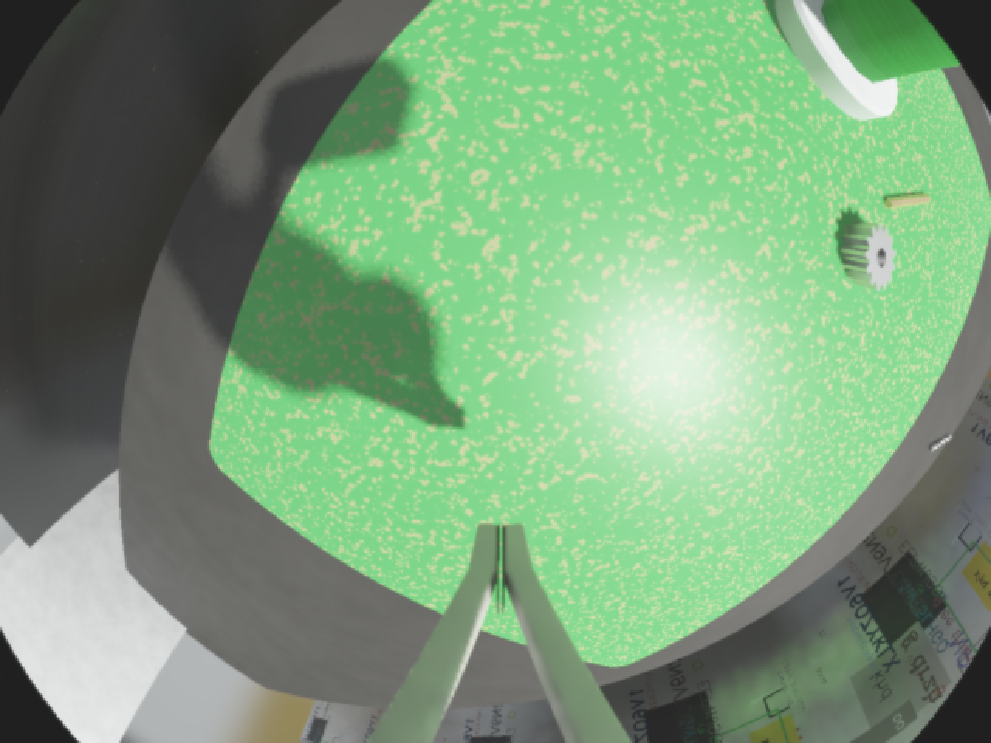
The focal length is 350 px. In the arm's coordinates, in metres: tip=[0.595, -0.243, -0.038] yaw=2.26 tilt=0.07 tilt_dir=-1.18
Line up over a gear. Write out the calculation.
Gear: at (863, 257)
Going straight down, the gripper lands at: (508, 450)
Gap right in the picture ≈ 0.176 m
Gap up in the picture ≈ 0.109 m
Picture right, in the arm's axes = (cos(yaw), sin(yaw)) = (cos(2.26), sin(2.26)) = (-0.636, 0.772)
Picture up, in the arm's axes = (-sin(yaw), cos(yaw)) = (-0.772, -0.636)
Move = gap right · picture right + gap up · picture up = 0.176 · (-0.636, 0.772) + 0.109 · (-0.772, -0.636) = (-0.196, 0.067) m
New position = tip + move = (0.595, -0.243) + (-0.196, 0.067) = (0.399, -0.176) m
Length of the move = √((-0.196)² + 0.067²) = 0.207 m
Already lined up (within 0.02 m)? 0.207 ≥ 0.02, so no
